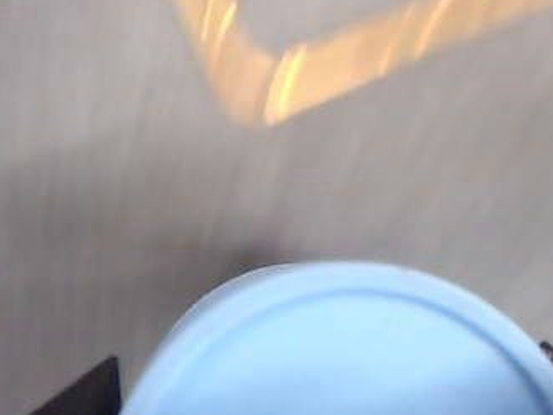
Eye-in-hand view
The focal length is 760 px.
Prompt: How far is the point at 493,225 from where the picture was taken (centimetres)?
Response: 24.6 cm

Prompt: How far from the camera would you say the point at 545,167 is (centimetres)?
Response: 25.2 cm

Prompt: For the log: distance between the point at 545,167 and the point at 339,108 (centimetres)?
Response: 7.3 cm

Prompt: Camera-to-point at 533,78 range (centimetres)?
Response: 25.8 cm

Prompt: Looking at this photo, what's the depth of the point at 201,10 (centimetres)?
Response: 24.6 cm

